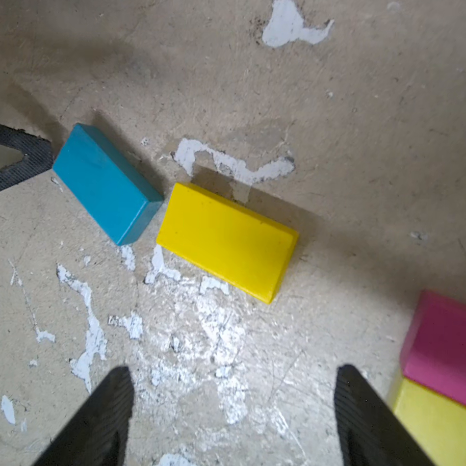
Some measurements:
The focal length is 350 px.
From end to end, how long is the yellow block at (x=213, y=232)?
0.060 m
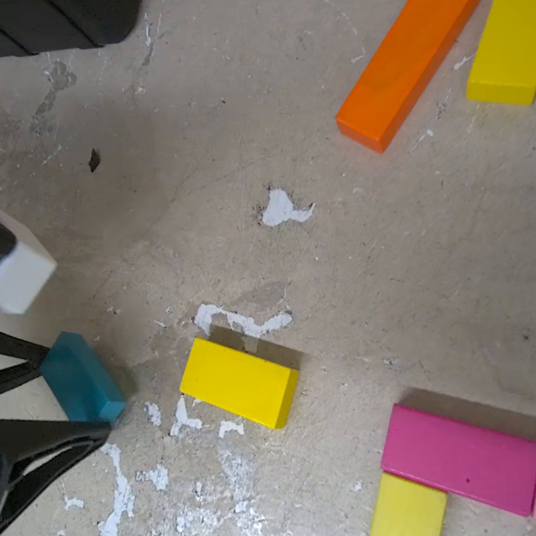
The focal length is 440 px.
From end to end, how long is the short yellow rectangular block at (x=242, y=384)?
0.062 m
